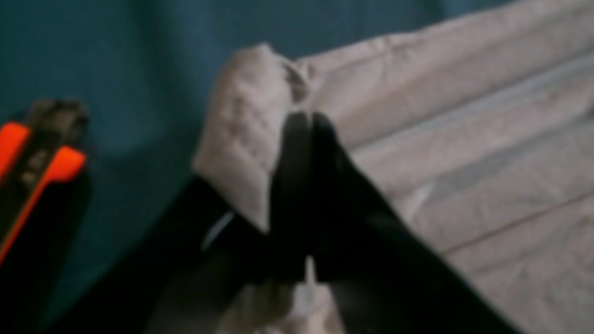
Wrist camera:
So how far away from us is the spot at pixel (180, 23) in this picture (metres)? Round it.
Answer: Around 0.17 metres
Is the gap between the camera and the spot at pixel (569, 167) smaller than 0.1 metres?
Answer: No
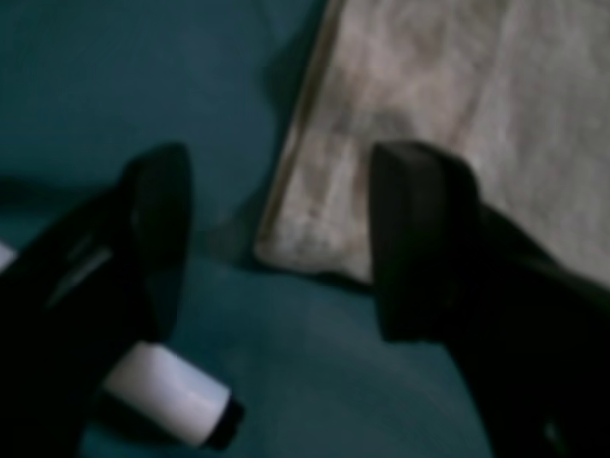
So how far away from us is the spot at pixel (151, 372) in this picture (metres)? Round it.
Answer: Around 0.12 metres
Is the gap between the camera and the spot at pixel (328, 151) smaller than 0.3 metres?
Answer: Yes
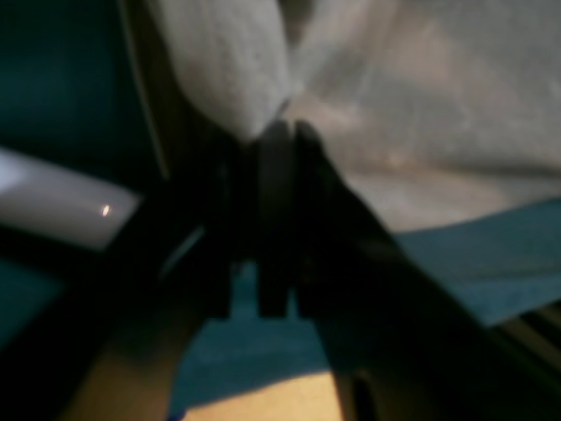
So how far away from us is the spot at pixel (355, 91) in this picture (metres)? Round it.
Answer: Around 0.13 metres
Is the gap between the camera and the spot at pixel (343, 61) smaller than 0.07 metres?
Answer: No
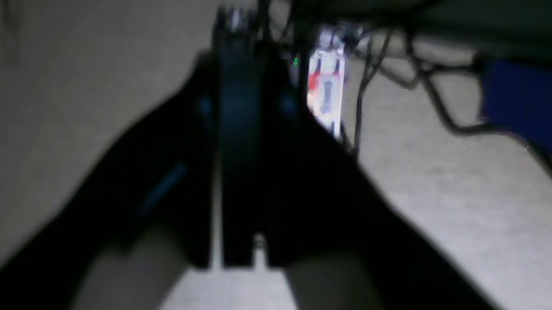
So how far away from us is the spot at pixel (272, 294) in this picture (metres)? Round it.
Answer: Around 1.03 metres
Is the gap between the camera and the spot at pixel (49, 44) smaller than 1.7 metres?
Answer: Yes
